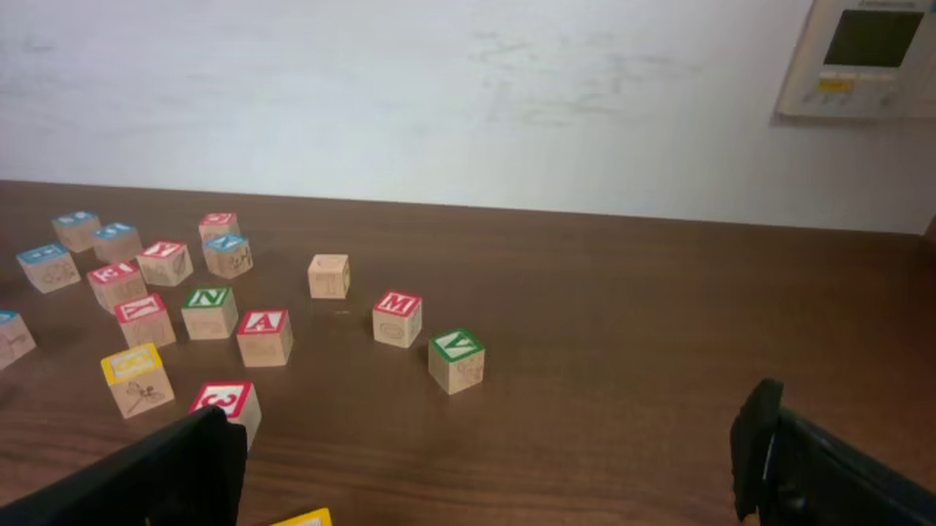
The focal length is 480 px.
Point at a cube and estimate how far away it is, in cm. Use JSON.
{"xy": [135, 373], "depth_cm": 29.9}
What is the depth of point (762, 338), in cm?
41.2
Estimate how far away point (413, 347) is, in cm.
37.9
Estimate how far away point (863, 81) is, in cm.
53.9
